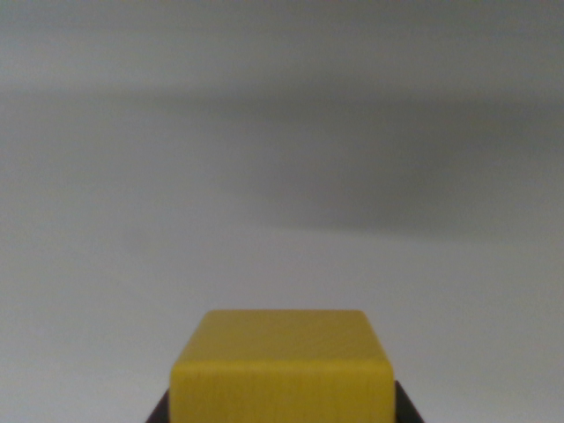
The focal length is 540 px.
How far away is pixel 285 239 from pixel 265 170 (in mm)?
33

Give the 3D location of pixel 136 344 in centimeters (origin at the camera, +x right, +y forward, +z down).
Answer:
(-7.1, 25.5, 6.0)

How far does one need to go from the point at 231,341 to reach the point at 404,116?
0.521 feet

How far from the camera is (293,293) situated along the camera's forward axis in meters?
0.250

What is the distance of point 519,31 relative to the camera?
23.3cm

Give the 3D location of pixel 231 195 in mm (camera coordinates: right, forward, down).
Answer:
(-25, 246, -10)

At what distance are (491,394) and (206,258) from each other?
5.77 inches

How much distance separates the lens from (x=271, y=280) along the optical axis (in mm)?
250

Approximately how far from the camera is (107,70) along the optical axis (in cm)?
24.1

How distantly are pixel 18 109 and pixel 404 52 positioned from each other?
0.571ft

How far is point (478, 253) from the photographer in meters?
0.246

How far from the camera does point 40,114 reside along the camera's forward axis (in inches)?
9.62

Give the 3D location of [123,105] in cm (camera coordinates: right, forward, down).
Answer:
(-7.3, 24.3, -5.0)

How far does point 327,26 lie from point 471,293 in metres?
0.136

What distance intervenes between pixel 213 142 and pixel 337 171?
5.8 cm

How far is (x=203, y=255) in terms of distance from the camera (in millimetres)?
250

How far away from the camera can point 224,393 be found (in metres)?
0.097

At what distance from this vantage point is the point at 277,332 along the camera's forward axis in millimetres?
120
